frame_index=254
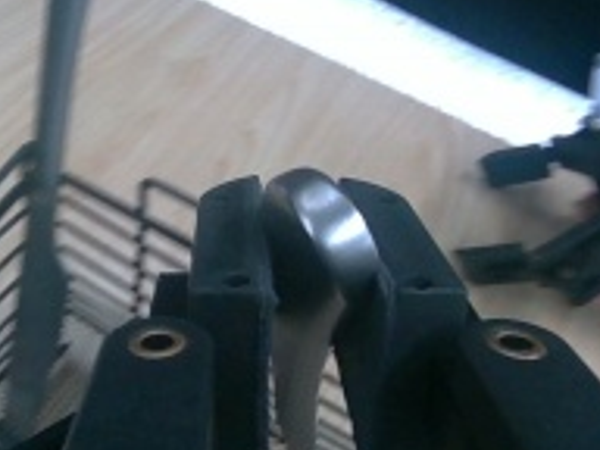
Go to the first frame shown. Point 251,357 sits 3.2 inches from the camera.
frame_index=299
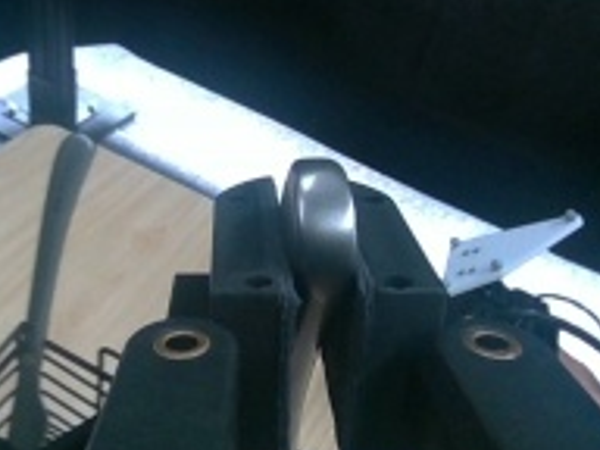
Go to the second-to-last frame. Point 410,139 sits 18.4 inches from the camera.
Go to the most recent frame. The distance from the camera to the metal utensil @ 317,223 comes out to 3.4 inches.
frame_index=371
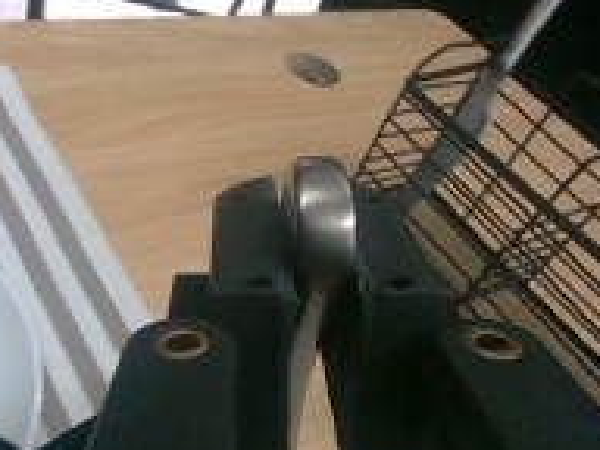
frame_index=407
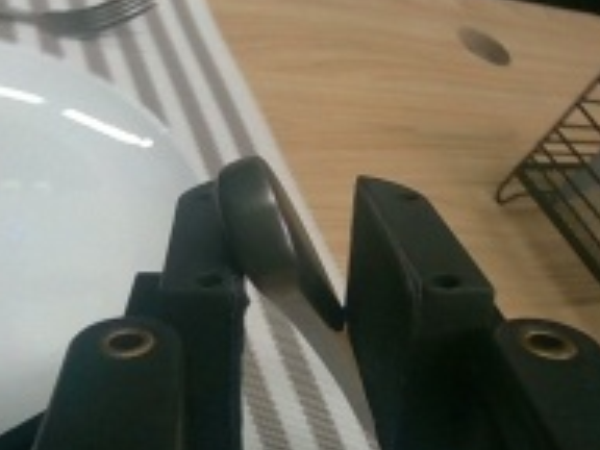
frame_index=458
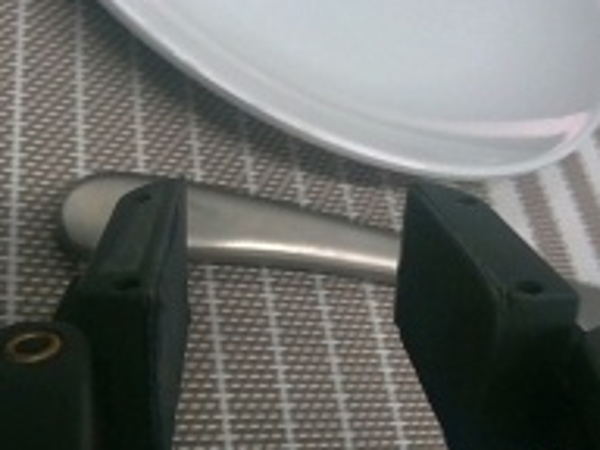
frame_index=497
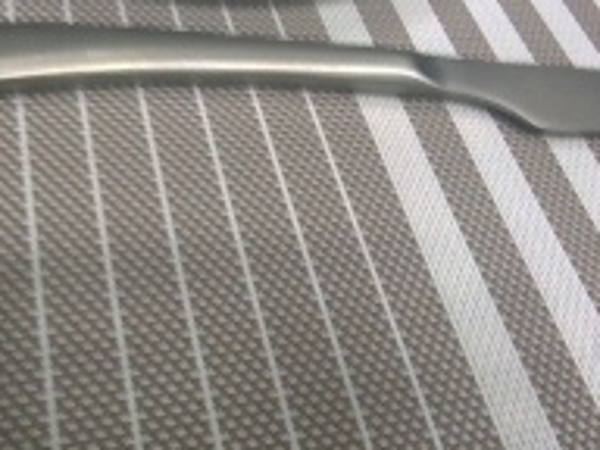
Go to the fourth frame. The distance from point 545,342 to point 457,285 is 0.4 inches.
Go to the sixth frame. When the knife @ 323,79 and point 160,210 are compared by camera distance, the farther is the knife @ 323,79.
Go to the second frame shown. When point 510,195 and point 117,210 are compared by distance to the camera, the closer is point 117,210.
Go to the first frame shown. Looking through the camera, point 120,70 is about 17.6 inches away.
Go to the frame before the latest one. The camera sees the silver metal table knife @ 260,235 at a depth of 5.6 inches.
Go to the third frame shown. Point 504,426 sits 2.4 inches from the camera.
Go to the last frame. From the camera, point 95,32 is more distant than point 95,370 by 1.4 inches.
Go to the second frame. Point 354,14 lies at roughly 51.7 inches from the camera.
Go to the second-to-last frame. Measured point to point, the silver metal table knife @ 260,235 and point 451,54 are 3.9 inches apart.
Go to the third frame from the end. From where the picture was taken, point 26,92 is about 12.0 inches away.
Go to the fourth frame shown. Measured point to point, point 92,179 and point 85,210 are 0.7 inches apart.
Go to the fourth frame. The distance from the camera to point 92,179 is 11.6 inches.
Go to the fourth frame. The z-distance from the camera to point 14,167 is 11.1 inches.
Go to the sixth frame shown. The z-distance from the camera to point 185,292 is 4.9 inches.
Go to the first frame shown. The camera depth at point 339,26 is 53.9 inches.
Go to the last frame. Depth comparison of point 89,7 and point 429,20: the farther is point 429,20.
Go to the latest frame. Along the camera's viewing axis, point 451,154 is 6.3 inches out.
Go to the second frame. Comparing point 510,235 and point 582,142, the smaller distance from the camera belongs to point 510,235.
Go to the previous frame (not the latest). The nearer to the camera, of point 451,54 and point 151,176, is point 151,176.
